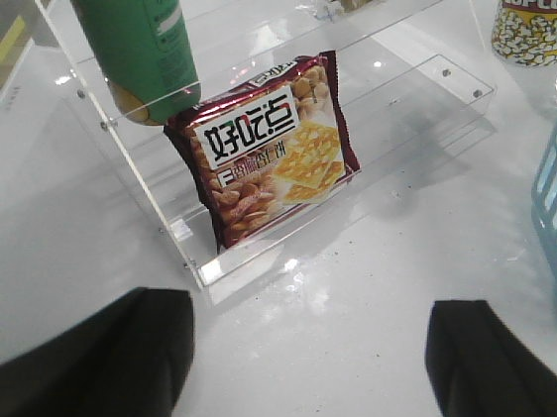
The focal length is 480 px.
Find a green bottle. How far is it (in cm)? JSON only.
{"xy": [140, 54], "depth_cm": 32.4}
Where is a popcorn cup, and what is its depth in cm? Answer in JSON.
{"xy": [525, 30], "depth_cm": 53.4}
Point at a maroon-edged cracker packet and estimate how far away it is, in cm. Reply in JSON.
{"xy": [273, 149], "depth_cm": 37.6}
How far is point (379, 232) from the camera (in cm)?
43.2
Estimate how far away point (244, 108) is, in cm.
35.1
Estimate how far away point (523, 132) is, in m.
0.504
